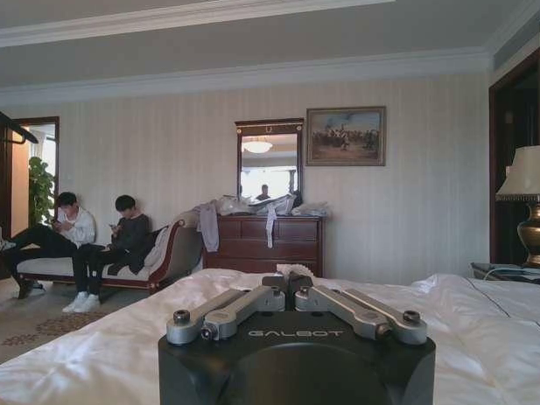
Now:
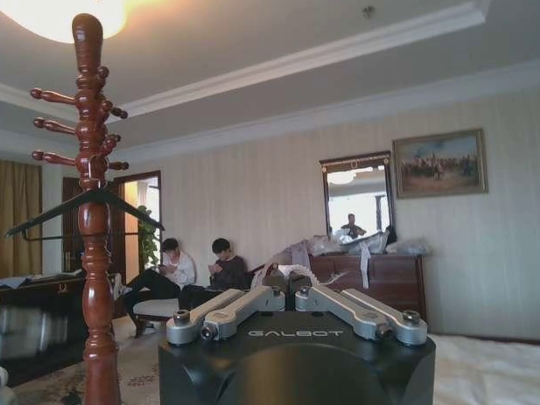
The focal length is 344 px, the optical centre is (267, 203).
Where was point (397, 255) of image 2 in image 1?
[301, 217]
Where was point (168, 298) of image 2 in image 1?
[61, 257]
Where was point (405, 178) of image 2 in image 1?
[315, 147]
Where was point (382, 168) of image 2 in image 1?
[295, 137]
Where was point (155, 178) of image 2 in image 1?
[52, 126]
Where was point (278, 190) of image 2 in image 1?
[191, 148]
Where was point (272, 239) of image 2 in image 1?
[182, 198]
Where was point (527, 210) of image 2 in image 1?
[413, 183]
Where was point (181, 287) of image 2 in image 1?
[78, 245]
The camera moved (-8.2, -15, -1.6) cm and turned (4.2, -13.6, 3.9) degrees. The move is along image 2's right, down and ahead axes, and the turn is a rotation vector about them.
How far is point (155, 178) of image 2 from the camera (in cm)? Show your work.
Same point in image 1: (52, 126)
Lens distortion: small
Corrected for the turn = (52, 126) rotated by (-4.2, 13.6, -3.9) degrees = (151, 169)
Shift in y = 169 − 178 = -9 px, too small to triangulate
Depth by eye ≈ 501.2 cm
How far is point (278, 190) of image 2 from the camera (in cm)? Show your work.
Same point in image 1: (191, 148)
Lens distortion: small
Corrected for the turn = (191, 148) rotated by (-4.2, 13.6, -3.9) degrees = (272, 177)
Shift in y = 177 − 190 = -13 px
Pixels from centre = 177 − 203 = -26 px
Depth = (focal length × move down − pixels from centre × move ahead) / shift = (344 × (-15) − (-26) × (-1.6)) / (-13) = (-5160 − 41.6) / (-13) = -5201.6 / (-13) = 400.1 cm
